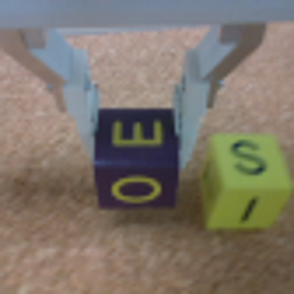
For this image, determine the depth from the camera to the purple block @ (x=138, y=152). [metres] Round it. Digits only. 0.16
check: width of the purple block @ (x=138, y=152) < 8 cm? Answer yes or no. yes
